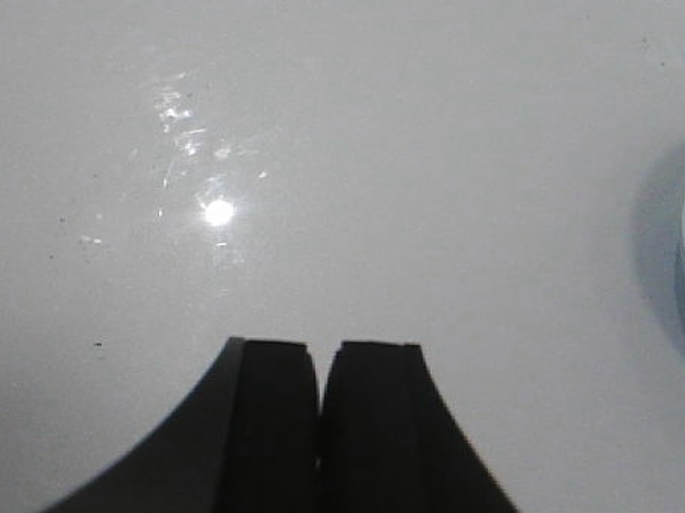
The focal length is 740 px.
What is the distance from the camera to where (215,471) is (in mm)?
81

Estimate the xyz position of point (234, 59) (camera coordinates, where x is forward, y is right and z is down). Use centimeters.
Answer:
(42.8, -6.3, -11.5)

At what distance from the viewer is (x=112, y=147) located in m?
0.394

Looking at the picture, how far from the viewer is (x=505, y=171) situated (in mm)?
406

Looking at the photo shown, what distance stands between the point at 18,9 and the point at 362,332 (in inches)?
11.08

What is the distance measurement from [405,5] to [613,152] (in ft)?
0.503

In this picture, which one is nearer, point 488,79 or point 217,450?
point 217,450

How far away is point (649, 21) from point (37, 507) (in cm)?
43.1

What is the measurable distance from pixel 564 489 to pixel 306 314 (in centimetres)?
13.8

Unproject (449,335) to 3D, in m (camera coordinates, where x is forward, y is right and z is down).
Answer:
(0.360, 0.051, 0.038)

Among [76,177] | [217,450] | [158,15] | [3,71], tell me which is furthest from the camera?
[158,15]

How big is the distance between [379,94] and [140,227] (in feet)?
0.507

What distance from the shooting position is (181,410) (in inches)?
3.66

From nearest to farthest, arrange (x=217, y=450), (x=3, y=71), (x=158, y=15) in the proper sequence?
(x=217, y=450)
(x=3, y=71)
(x=158, y=15)

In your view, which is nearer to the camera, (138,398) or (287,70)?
(138,398)

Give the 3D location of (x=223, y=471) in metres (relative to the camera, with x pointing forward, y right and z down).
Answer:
(0.082, -0.013, 0.024)

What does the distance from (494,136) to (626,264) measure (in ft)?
0.320

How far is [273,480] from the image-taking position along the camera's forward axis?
83 mm

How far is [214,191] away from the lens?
1.268 ft

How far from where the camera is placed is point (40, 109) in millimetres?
402

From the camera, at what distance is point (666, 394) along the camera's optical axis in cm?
35.6

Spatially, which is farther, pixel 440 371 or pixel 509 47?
pixel 509 47

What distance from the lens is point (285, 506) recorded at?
7.9cm
